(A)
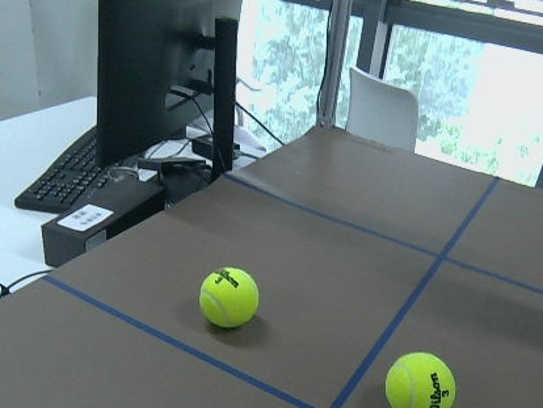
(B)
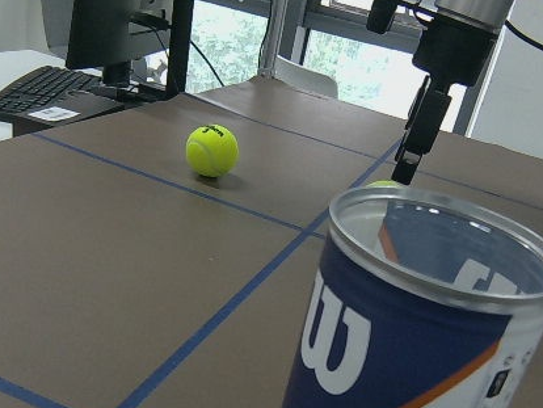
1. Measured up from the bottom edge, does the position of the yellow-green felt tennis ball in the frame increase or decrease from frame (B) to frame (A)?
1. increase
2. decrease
2
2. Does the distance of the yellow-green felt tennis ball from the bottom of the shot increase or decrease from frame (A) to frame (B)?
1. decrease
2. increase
2
